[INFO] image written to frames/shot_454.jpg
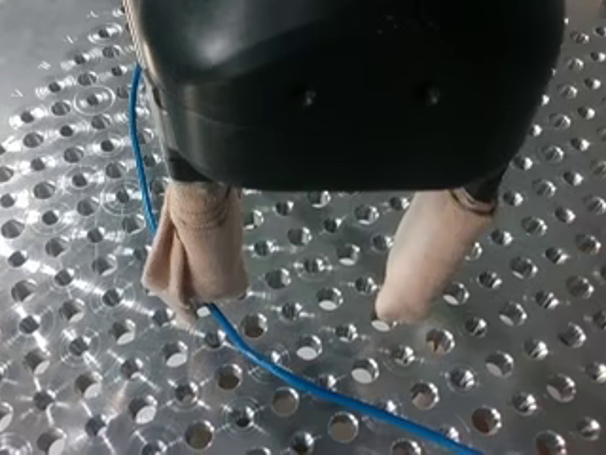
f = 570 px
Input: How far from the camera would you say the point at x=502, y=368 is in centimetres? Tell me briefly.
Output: The point at x=502, y=368 is at a depth of 19.1 centimeters.
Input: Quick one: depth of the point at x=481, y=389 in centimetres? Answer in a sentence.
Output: The point at x=481, y=389 lies at roughly 18.7 centimeters from the camera.
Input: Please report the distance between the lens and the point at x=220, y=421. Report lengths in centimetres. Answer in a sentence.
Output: The camera sees the point at x=220, y=421 at a depth of 17.8 centimeters.
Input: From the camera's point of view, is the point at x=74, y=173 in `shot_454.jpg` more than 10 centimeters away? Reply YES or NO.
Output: YES
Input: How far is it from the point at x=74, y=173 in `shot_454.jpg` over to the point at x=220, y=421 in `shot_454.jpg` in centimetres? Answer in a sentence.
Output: Measured point to point, the point at x=74, y=173 in `shot_454.jpg` and the point at x=220, y=421 in `shot_454.jpg` are 11.9 centimeters apart.
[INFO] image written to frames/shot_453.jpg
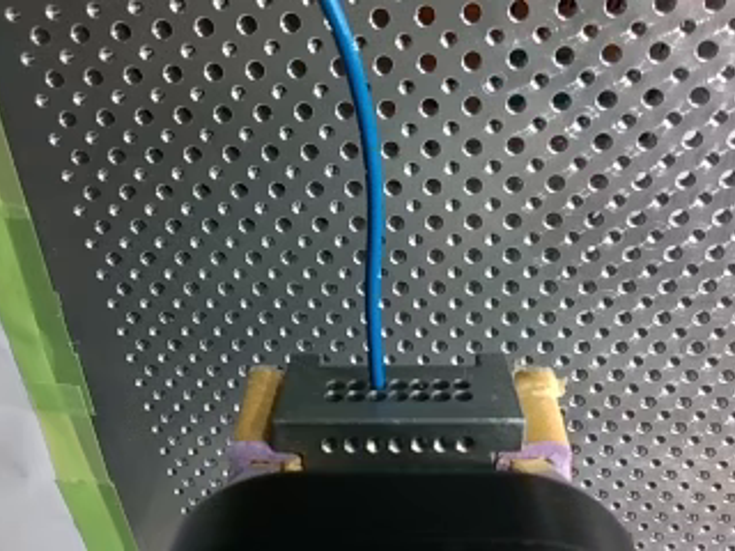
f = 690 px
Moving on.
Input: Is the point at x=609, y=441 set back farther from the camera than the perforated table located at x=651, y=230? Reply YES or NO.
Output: YES
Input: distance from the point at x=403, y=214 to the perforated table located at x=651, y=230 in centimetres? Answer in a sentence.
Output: A string stretched from the point at x=403, y=214 to the perforated table located at x=651, y=230 would measure 12.5 centimeters.
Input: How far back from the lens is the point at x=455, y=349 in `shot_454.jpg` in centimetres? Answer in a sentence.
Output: The scene depth at the point at x=455, y=349 in `shot_454.jpg` is 19.4 centimeters.
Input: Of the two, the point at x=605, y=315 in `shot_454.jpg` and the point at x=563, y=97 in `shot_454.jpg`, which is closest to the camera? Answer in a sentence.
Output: Of the point at x=605, y=315 in `shot_454.jpg` and the point at x=563, y=97 in `shot_454.jpg`, the lower depth value goes to the point at x=605, y=315 in `shot_454.jpg`.
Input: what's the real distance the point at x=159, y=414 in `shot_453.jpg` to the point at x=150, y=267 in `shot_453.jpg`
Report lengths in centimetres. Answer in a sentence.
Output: The vector from the point at x=159, y=414 in `shot_453.jpg` to the point at x=150, y=267 in `shot_453.jpg` has a length of 11.5 centimeters.
